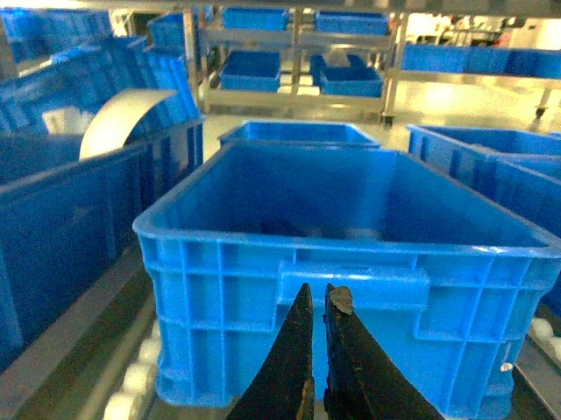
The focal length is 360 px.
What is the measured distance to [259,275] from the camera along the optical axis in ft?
0.808

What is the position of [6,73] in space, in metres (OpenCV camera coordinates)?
(-0.647, -0.335, 0.808)

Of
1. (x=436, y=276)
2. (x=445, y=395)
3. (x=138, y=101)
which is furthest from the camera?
(x=138, y=101)

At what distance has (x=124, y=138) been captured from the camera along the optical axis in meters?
0.544

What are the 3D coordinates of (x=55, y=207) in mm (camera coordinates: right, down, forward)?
(-253, -12, 382)

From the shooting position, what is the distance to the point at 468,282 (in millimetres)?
251

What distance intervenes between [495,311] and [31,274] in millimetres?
422

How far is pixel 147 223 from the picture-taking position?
0.832 feet

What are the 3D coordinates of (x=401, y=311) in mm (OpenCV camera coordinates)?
(84, 69, 263)

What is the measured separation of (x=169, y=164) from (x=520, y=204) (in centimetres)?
65.2

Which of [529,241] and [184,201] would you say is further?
[184,201]

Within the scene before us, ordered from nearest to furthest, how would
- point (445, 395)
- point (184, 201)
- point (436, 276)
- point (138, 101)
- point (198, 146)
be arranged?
1. point (436, 276)
2. point (445, 395)
3. point (184, 201)
4. point (138, 101)
5. point (198, 146)

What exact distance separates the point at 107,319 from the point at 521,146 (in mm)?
1107

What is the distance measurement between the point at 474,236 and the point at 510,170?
0.853 ft

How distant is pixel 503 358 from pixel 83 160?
1.604 feet

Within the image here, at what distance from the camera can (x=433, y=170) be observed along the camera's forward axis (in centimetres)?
48.5

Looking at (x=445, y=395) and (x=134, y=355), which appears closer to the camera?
(x=445, y=395)

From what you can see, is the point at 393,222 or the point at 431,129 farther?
the point at 431,129

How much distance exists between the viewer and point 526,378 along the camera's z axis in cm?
32.3

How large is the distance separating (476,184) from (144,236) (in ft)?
2.001

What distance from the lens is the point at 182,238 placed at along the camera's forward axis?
23.5 cm

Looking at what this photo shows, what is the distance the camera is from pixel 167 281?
0.258 meters

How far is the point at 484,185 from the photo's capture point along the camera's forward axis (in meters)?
0.627
